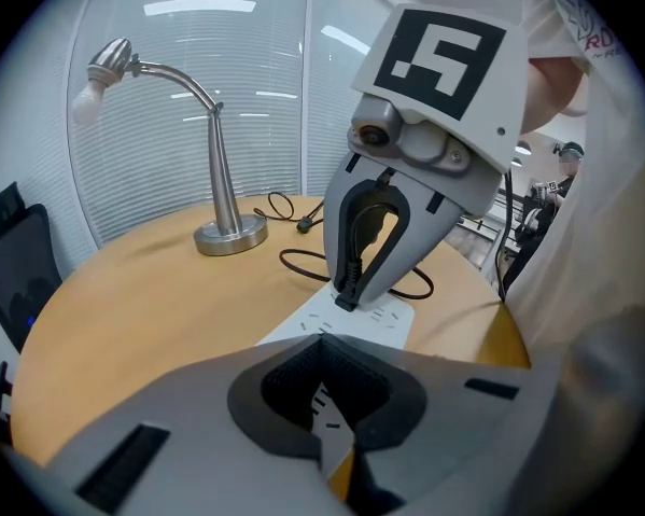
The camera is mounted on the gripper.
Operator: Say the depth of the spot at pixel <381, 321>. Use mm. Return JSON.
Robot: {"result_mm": 140}
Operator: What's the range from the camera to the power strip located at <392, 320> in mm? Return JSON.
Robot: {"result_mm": 142}
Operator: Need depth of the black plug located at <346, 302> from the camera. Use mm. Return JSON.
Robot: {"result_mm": 138}
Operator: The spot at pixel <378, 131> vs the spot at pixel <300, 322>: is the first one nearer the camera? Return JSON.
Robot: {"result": true}
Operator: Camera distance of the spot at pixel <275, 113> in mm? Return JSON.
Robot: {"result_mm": 578}
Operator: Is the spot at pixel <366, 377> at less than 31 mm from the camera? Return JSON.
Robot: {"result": false}
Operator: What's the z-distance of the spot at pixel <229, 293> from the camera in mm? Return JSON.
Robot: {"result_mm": 182}
